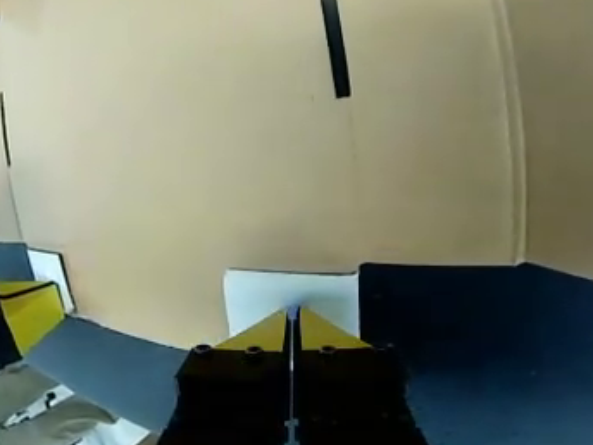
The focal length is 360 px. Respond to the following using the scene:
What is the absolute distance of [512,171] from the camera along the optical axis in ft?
0.253

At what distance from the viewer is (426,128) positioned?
3.27 inches

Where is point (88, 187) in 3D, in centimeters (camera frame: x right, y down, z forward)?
(-8.7, -1.3, 13.3)

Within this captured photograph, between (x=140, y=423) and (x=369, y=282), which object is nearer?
(x=369, y=282)

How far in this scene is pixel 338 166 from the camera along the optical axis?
93 millimetres

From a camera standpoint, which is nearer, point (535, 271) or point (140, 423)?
point (535, 271)

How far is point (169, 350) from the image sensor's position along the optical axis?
0.135 metres

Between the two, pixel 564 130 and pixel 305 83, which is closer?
pixel 564 130

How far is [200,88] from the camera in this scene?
0.342ft

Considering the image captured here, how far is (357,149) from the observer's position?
91 millimetres

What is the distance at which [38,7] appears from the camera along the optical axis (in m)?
0.132

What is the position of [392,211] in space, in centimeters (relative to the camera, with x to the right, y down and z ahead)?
(2.4, -0.3, 9.1)

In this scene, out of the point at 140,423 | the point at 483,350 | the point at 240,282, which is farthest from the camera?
the point at 140,423

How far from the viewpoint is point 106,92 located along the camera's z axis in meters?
0.120

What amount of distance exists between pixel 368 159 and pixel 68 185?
13.0 centimetres

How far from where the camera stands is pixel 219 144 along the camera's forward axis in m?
0.105

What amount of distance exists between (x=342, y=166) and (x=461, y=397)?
0.080 meters

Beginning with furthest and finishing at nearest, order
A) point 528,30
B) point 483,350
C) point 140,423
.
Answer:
point 140,423, point 483,350, point 528,30

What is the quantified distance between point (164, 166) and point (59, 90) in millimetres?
78

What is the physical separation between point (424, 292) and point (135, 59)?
0.122 meters

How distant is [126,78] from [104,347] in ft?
0.413

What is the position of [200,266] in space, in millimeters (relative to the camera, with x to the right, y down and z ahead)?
(-32, 15, 117)
